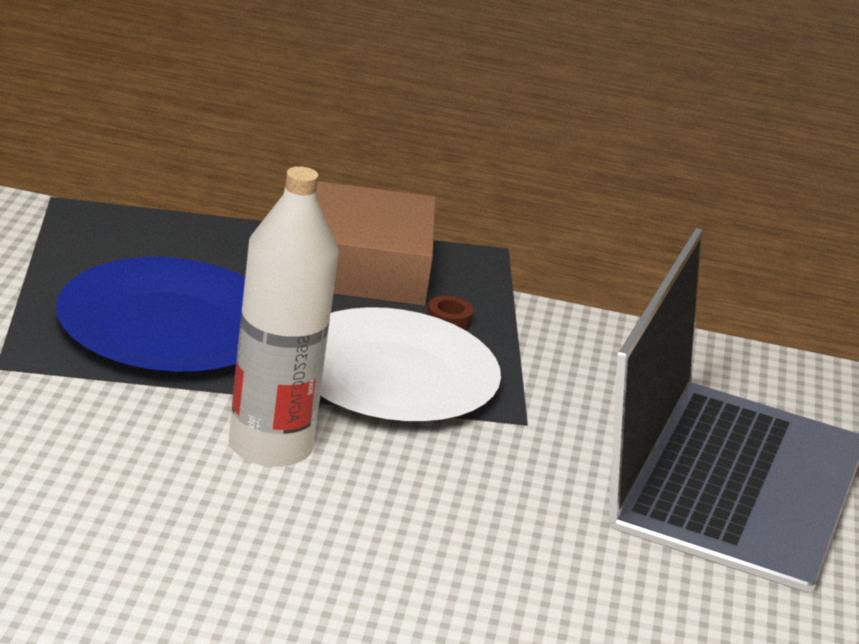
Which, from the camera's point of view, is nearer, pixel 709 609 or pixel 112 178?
pixel 709 609

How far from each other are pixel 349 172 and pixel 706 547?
234.2 centimetres

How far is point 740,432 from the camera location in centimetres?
221.9

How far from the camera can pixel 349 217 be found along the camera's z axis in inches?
94.86

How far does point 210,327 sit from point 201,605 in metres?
0.487

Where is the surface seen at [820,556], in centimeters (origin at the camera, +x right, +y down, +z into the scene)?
(39.3, 23.5, 203.7)

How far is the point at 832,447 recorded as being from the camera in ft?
7.284

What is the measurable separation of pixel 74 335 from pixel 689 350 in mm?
676

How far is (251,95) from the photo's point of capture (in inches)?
178.33

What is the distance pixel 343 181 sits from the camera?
13.848 feet

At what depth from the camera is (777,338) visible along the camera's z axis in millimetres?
3894

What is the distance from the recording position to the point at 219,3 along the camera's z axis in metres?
4.971

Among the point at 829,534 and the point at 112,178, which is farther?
the point at 112,178

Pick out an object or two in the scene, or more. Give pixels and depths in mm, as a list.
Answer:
- box [380,241]: 2367 mm
- plate [405,366]: 2256 mm

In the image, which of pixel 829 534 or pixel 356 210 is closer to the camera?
pixel 829 534

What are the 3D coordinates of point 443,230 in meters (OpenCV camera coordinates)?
(0.028, -0.184, 4.090)

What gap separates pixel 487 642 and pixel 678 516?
29.8 cm

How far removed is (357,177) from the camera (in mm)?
4247
